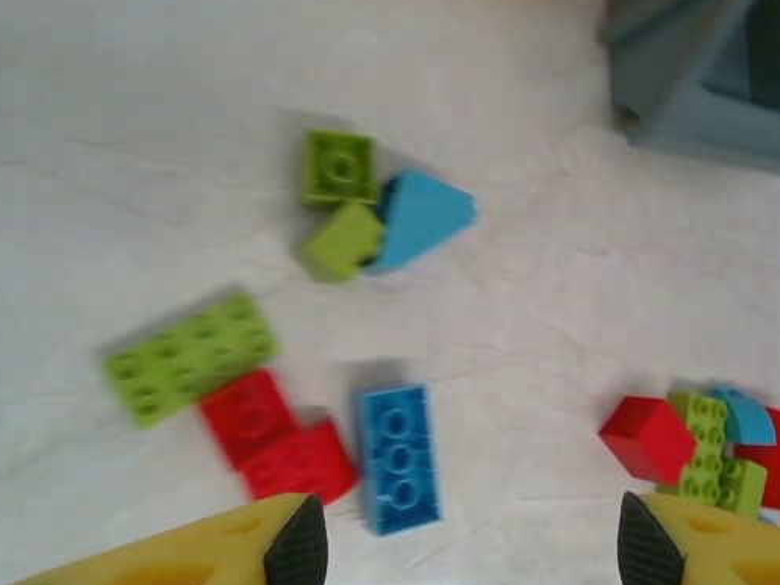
(1) If the blue brick at (x=399, y=457) is struck on the side facing away from the lime brick at (x=191, y=357), which way does it get knocked from the camera's view, left or right?
Solution: Left.
(2) To pass between the lime brick at (x=191, y=357) and the blue brick at (x=399, y=457) without going around either, which side of the lime brick at (x=191, y=357) should the fingers skim past, right or left?
Solution: Right.
